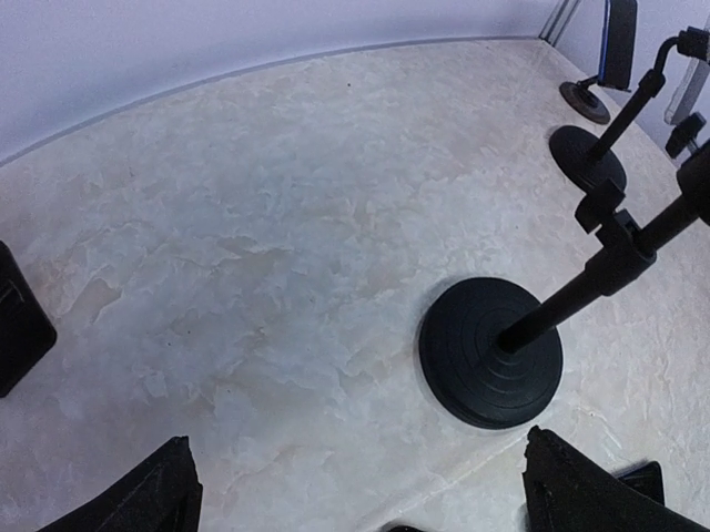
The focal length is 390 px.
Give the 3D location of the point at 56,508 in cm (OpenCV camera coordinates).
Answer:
(-18.6, 14.9, 15.8)

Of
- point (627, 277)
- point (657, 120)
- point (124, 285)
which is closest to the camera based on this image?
point (627, 277)

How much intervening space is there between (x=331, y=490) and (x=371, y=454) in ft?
0.11

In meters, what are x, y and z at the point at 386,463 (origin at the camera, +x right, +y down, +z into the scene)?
(0.018, 0.120, 0.218)

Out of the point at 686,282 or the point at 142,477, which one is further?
the point at 686,282

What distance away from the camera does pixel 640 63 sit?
518 mm

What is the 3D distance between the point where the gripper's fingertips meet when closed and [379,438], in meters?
0.14

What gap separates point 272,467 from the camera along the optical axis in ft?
0.67

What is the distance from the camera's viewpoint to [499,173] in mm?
364

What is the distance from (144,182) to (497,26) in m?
0.61

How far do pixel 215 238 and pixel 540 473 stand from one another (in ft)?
0.82

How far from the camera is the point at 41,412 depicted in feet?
0.61

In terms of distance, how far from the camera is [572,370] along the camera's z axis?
271 mm

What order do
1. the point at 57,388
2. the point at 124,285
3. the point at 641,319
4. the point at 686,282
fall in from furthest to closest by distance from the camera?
the point at 686,282
the point at 641,319
the point at 124,285
the point at 57,388

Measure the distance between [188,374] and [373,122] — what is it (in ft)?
0.92

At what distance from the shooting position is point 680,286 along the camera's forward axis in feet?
1.14

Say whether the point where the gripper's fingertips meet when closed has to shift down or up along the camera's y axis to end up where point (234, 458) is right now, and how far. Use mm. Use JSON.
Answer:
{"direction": "down", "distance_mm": 62}

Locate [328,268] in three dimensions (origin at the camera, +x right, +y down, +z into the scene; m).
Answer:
(-0.019, 0.002, 0.277)

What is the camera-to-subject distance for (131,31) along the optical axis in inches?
11.26

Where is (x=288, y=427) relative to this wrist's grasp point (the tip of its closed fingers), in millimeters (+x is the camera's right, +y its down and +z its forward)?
(-41, 45, 125)

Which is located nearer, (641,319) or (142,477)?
(142,477)

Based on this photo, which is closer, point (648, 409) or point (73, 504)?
point (73, 504)

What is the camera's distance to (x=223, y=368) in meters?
0.23

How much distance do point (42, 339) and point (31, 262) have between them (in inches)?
2.83

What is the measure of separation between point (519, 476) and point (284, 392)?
16.8 cm

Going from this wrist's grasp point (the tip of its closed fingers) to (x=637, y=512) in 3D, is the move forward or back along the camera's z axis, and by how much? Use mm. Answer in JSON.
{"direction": "back", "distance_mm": 45}

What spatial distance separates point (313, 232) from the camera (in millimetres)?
290
